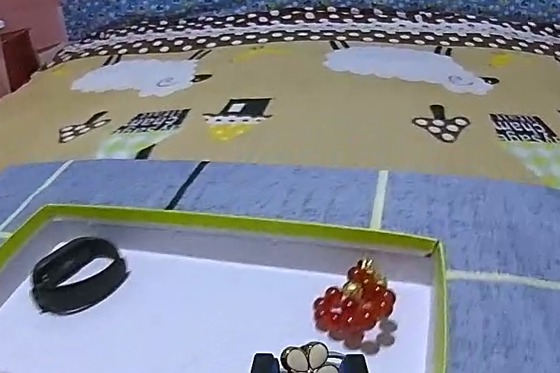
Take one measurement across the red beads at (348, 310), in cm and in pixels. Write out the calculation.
Physical size ≈ 4.1 cm
Edge pixels: (325, 332), (383, 278)
Size in pixels = √((383 − 325)² + (332 − 278)²) = 79 px
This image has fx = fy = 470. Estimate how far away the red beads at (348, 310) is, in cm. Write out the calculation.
Distance = focal length × physical size ÷ size in pixels = 470 × 4.1 ÷ 79 = 24.4 cm
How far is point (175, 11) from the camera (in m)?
1.238
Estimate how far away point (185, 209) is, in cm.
34.6
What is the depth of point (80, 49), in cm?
113.4
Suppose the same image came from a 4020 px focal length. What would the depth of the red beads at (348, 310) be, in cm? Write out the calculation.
Distance = focal length × physical size ÷ size in pixels = 4020 × 4.1 ÷ 79 = 208.6 cm
